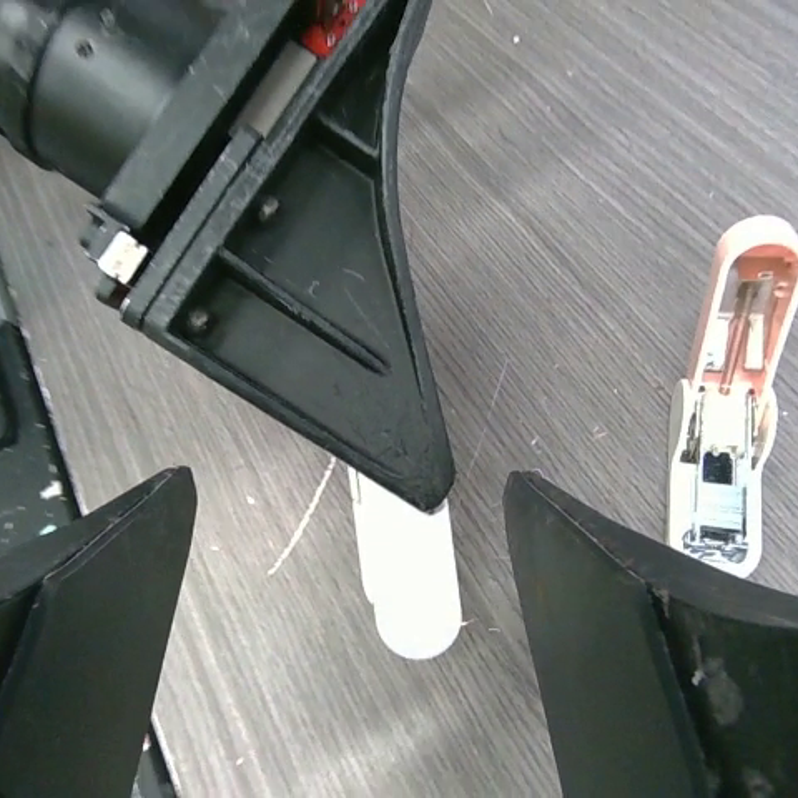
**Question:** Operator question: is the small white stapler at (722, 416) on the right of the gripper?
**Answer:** Yes

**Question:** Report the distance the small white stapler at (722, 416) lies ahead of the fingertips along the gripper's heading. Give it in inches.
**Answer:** 2.0 in

